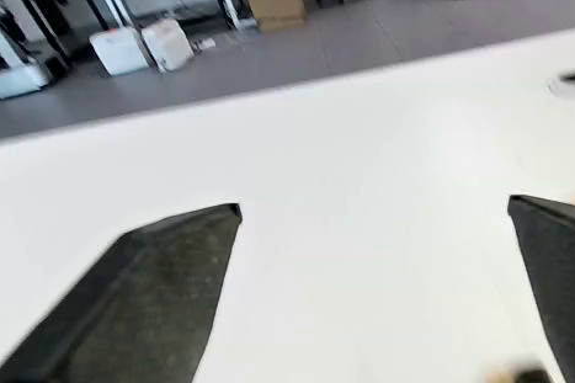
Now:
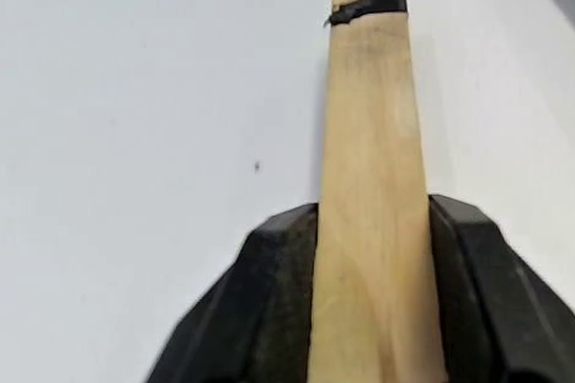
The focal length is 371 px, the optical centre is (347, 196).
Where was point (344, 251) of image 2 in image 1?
out of view
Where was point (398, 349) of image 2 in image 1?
out of view
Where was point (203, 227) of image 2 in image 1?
out of view
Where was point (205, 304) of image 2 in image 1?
on the gripper
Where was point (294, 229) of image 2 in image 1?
on the gripper
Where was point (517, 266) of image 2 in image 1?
on the gripper
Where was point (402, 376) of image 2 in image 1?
out of view
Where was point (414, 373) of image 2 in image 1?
out of view
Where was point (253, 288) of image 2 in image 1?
on the gripper
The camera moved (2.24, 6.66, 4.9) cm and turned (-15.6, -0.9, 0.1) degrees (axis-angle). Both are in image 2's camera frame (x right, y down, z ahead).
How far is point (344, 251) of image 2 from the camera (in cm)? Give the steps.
In image 1: out of view, so can't triangulate
Depth by eye ≈ 8.7 cm
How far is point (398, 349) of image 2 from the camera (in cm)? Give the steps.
In image 1: out of view, so can't triangulate
Depth by eye ≈ 7.5 cm
